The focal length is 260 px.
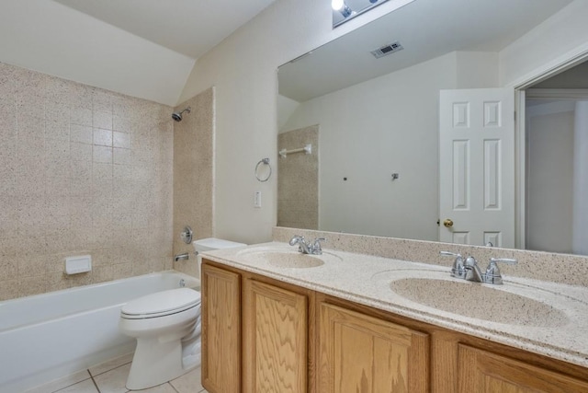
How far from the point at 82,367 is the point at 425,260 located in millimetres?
2250

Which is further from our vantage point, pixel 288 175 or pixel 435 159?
pixel 288 175

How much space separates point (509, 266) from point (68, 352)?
246 cm

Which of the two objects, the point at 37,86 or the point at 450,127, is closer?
the point at 450,127

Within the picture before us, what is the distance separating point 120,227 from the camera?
2439 mm

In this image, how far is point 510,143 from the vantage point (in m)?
0.99

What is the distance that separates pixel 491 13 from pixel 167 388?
2482 mm

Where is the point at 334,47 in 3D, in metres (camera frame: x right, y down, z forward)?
(0.23, -0.85, 1.49)

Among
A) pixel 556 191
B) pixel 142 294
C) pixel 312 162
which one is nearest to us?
pixel 556 191

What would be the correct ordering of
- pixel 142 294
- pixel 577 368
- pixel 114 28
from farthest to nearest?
1. pixel 142 294
2. pixel 114 28
3. pixel 577 368

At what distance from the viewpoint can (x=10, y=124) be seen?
193cm

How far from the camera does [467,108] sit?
3.58 feet

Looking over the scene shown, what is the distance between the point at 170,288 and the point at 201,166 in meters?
1.26

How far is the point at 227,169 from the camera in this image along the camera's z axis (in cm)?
212

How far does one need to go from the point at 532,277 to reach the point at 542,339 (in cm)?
50

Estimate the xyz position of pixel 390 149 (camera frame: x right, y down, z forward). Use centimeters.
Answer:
(49, -24, 132)

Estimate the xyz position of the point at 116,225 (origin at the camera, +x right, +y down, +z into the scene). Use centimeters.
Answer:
(-164, 26, 241)

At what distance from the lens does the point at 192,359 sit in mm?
1804

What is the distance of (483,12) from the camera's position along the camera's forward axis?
3.42ft

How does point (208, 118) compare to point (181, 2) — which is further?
point (208, 118)

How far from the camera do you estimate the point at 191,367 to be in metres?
1.76

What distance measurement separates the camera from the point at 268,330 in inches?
41.1

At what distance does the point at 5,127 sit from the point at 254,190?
1873 mm
